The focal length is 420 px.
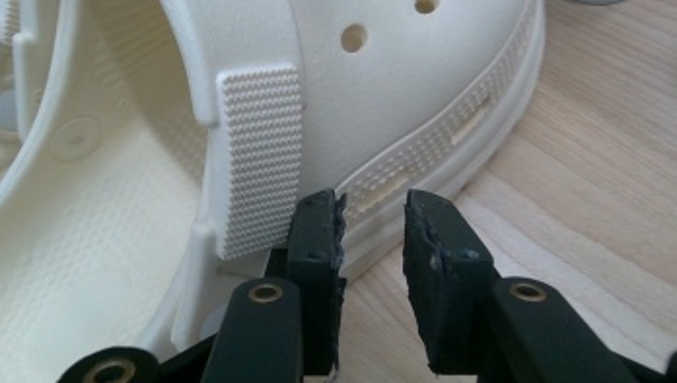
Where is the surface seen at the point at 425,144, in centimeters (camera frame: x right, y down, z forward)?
(2.3, -1.3, 11.5)

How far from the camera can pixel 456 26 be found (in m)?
0.123

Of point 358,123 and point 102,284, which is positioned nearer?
point 358,123

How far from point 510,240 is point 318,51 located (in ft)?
0.304

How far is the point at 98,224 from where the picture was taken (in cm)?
17.2

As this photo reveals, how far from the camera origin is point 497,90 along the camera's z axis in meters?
0.139

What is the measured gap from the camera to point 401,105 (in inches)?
4.80

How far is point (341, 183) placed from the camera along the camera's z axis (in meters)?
0.100

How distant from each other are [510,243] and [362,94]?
0.251 ft

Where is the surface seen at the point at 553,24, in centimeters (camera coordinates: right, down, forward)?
(9.0, -7.0, 17.8)

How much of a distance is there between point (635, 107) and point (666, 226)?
4.7 cm

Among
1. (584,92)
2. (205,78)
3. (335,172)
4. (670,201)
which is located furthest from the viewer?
(584,92)

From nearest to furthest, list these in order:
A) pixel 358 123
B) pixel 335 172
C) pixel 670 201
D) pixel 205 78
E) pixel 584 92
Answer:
pixel 205 78 → pixel 335 172 → pixel 358 123 → pixel 670 201 → pixel 584 92

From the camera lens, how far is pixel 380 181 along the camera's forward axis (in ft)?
0.363

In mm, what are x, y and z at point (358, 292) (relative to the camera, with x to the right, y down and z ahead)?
(7, 36, 150)

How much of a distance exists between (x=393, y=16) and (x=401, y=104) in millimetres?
24

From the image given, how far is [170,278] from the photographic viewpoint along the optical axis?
6.37 inches

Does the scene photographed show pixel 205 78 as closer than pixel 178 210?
Yes

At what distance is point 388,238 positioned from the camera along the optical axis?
138mm

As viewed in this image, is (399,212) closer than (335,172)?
No

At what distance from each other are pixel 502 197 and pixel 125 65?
15.1 cm

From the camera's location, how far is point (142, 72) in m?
0.169

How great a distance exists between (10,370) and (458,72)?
0.628ft
